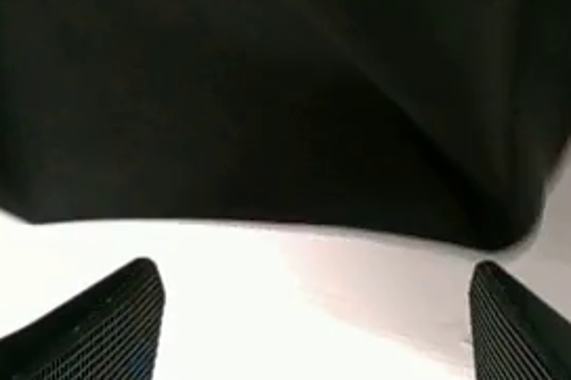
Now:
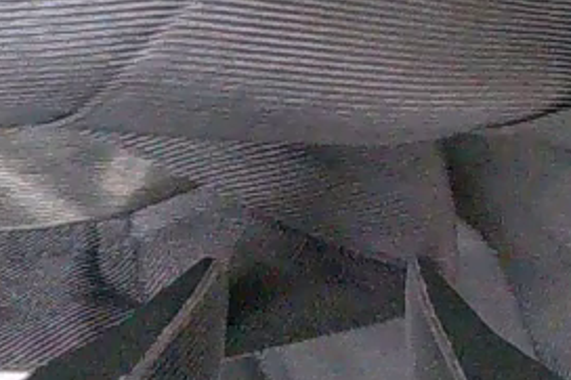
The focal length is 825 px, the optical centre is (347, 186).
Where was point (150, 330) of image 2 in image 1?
on the gripper
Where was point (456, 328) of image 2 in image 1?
on the gripper
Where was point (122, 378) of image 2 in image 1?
on the gripper
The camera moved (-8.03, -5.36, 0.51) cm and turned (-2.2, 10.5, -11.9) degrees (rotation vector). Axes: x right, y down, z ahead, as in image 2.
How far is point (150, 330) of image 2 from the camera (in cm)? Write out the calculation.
Match in image 1: it moves with the camera, so can't triangulate
Depth ≈ 10.6 cm
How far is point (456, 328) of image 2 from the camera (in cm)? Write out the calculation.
Match in image 1: it moves with the camera, so can't triangulate
Depth ≈ 10.8 cm
